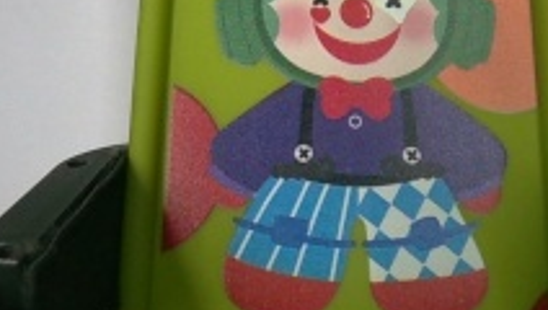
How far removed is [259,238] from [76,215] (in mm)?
25

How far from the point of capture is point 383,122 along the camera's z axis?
8.3cm

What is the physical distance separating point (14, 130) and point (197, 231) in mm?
102

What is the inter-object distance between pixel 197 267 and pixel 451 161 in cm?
4.0

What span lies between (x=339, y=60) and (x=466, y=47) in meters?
0.02

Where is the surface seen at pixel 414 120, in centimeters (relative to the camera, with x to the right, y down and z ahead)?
(2.1, -0.5, 8.3)

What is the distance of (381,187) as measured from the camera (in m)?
0.08

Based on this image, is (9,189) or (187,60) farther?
(9,189)

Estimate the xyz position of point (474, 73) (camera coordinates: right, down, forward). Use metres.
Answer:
(0.031, -0.012, 0.084)

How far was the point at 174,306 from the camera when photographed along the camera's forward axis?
0.08 meters

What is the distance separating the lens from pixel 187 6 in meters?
0.09

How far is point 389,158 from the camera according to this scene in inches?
3.23

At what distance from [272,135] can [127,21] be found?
0.330 ft

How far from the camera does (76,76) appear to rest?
0.536 ft

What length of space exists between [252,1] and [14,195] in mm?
103

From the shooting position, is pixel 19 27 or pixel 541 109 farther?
pixel 19 27

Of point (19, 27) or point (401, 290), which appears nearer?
point (401, 290)

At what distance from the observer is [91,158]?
0.269 feet

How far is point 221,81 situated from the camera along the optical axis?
3.37 inches

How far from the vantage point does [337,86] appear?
8.5 centimetres

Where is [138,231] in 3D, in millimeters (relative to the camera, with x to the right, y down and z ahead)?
(-19, 11, 81)
